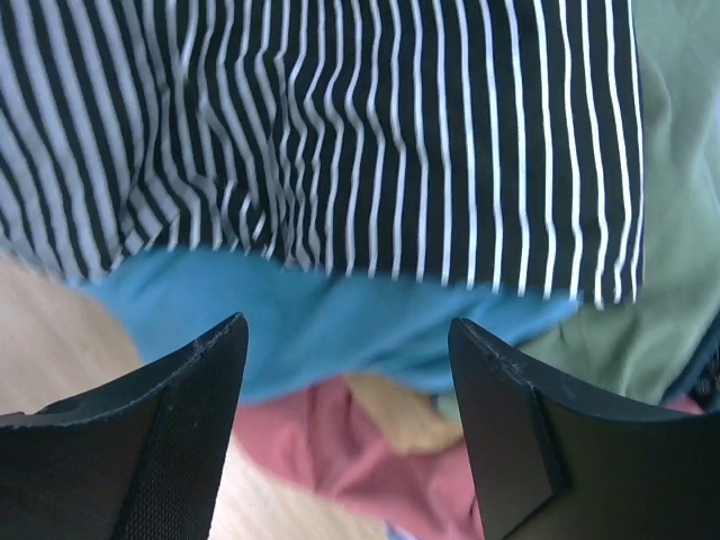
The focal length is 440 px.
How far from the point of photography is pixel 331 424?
0.729 feet

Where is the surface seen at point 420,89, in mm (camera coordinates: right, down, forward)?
(23, -72, 173)

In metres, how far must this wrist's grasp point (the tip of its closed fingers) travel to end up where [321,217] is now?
0.06

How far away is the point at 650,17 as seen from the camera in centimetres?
19.3

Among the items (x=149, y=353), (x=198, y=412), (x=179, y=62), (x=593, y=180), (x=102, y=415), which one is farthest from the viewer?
(x=149, y=353)

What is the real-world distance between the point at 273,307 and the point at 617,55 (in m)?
0.17

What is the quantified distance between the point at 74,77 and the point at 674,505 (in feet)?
0.71

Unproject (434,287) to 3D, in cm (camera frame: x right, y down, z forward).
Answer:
(2.9, 0.6, 17.5)

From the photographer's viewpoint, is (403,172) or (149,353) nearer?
(403,172)

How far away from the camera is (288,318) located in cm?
20.1

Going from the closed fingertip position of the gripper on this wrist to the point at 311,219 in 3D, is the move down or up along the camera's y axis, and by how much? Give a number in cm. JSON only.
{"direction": "up", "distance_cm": 4.1}

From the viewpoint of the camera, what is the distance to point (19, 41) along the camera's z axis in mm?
161

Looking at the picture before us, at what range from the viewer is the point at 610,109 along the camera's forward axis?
162mm

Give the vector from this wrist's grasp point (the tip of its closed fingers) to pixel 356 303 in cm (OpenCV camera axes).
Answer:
(0.1, -0.5, 3.7)

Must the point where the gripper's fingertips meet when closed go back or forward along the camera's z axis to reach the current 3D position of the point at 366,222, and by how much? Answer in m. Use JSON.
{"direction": "forward", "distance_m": 0.029}

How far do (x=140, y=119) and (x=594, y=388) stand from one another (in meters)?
0.19

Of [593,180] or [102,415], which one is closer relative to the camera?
[102,415]

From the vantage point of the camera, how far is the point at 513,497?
0.301 ft

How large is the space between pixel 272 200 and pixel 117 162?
0.218 ft

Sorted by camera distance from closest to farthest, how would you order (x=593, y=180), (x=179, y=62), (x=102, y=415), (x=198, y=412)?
1. (x=102, y=415)
2. (x=198, y=412)
3. (x=593, y=180)
4. (x=179, y=62)

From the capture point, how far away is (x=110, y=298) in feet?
0.67

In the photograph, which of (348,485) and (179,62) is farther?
(348,485)

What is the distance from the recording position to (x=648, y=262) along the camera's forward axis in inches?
7.07

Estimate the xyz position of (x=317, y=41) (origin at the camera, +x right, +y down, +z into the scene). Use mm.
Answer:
(-19, -103, 195)

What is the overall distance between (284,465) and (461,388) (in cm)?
12.9

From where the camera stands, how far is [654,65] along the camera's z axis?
18.8cm

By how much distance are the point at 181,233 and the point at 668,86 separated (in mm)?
220
